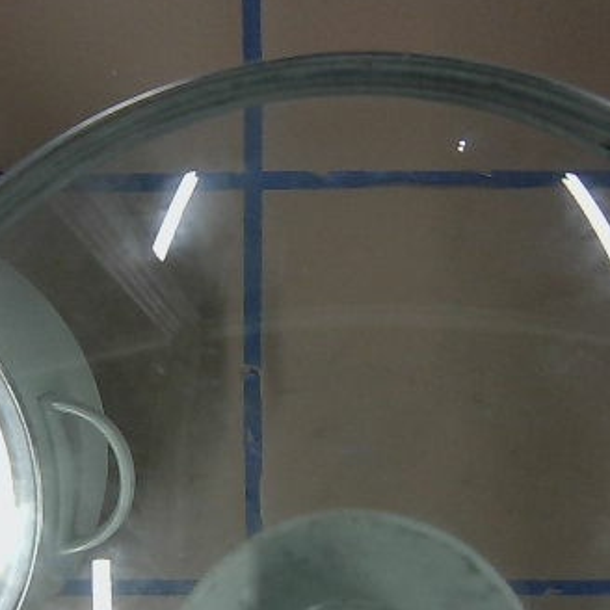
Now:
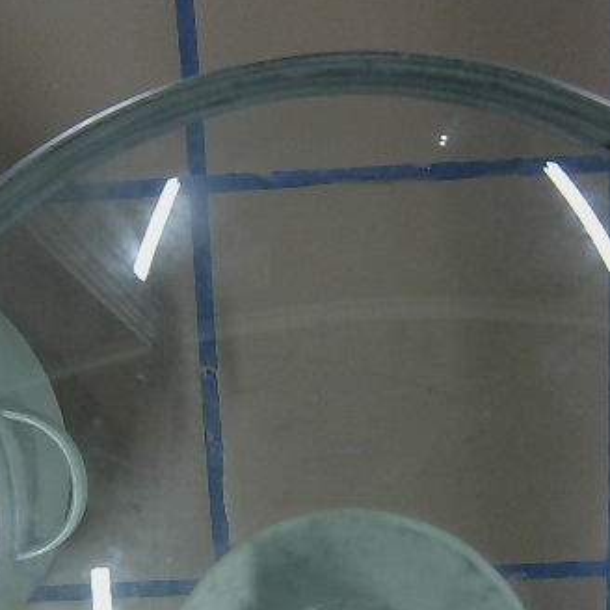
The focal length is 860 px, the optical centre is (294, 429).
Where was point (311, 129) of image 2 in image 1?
[370, 129]
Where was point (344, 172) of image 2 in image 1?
[401, 174]
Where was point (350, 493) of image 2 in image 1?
[389, 501]
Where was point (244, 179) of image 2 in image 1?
[299, 177]
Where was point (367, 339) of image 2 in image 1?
[415, 345]
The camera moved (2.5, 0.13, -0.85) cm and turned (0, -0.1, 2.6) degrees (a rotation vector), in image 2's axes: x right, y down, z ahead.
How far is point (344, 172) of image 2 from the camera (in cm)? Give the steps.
Match in image 1: (401, 174)
Lens distortion: small
With the camera's turn undone = (401, 174) rotated by (0, 0.1, -2.6) degrees = (391, 169)
Shift in x = 391 - 344 = 47 px
Pixels from centre = 391 - 294 = 97 px
Depth = (focal length · move right - pixels from centre · move ahead) / shift = (860 · 2.5 - 97 · (-0.85)) / 47 = (2150 - (-82.45)) / 47 = 2232.45 / 47 = 47.5 cm
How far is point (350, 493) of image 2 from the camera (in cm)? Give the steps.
Match in image 1: (389, 501)
Lens distortion: small
With the camera's turn undone = (389, 501) rotated by (0, 0.1, -2.6) degrees = (394, 497)
Shift in x = 394 - 350 = 44 px
Pixels from centre = 394 - 294 = 100 px
Depth = (focal length · move right - pixels from centre · move ahead) / shift = (860 · 2.5 - 100 · (-0.85)) / 44 = (2150 - (-85)) / 44 = 2235 / 44 = 50.8 cm
